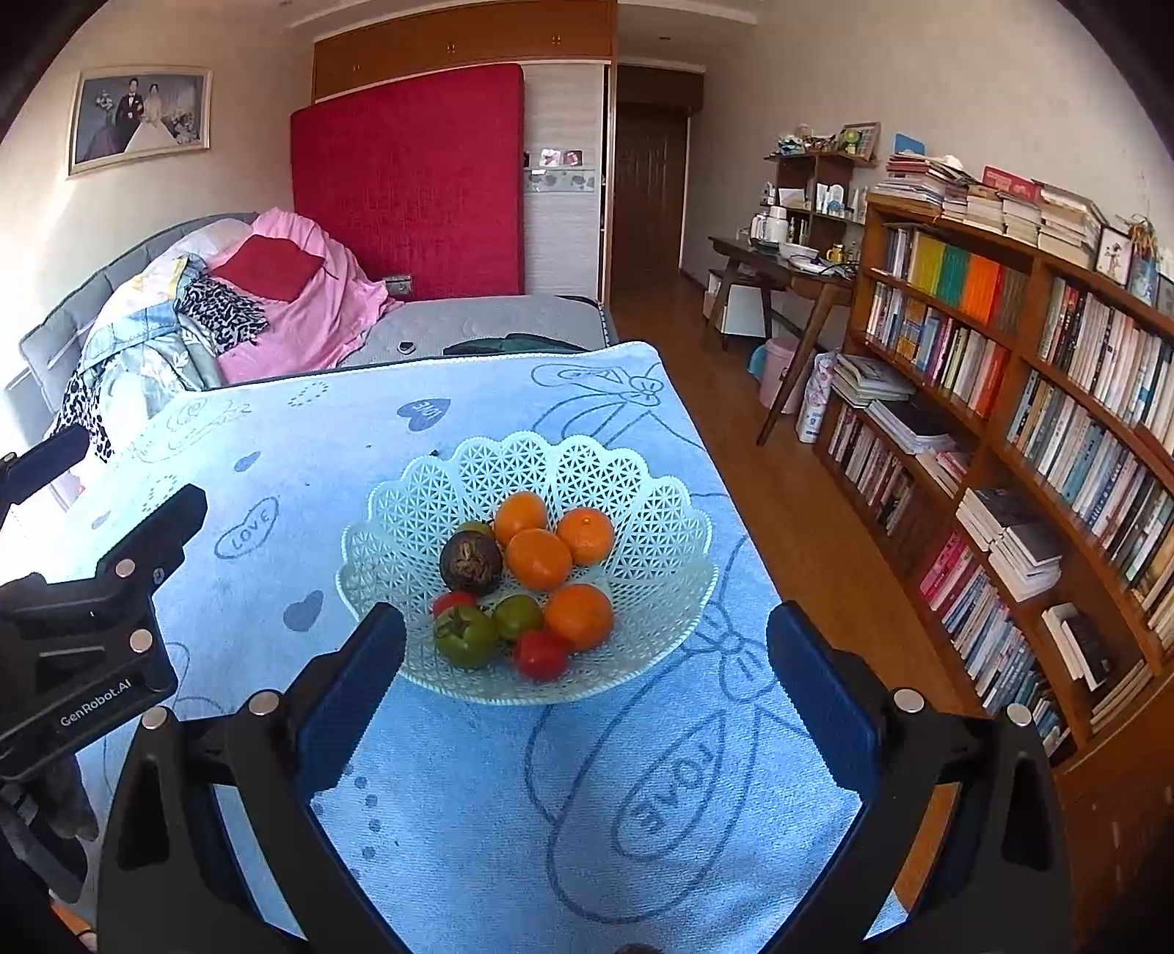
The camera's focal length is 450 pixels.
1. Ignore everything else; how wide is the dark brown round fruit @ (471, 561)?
3.8 centimeters
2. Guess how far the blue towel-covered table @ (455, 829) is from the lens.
15.9 centimeters
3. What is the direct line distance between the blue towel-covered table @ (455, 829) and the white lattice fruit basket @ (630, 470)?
25.2 centimeters
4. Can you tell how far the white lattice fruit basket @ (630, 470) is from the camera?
31.9 centimeters
